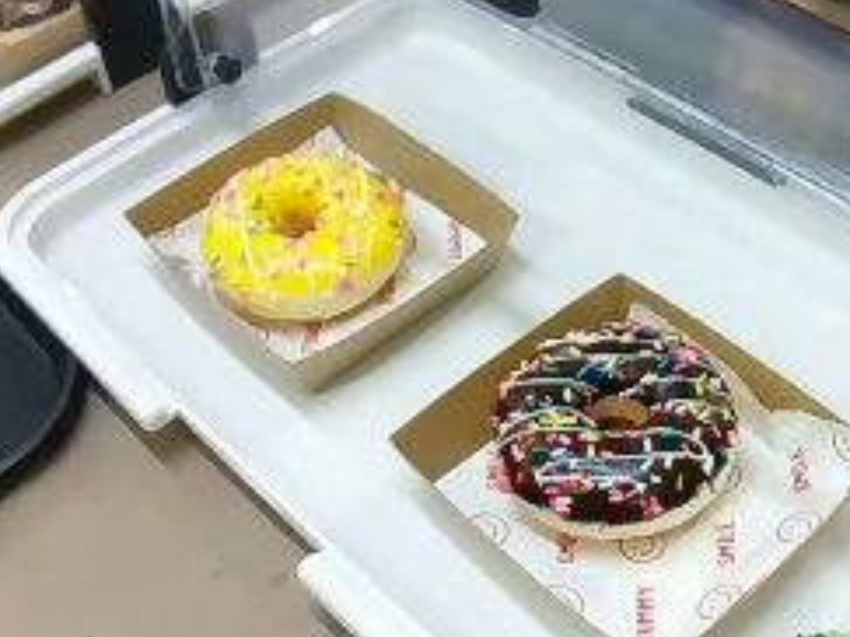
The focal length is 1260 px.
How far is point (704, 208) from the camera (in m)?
0.607
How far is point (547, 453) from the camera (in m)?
0.468
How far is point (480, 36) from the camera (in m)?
0.710
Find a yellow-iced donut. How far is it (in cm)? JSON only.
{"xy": [302, 243], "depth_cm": 55.7}
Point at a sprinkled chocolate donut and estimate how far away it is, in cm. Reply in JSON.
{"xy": [613, 421], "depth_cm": 47.0}
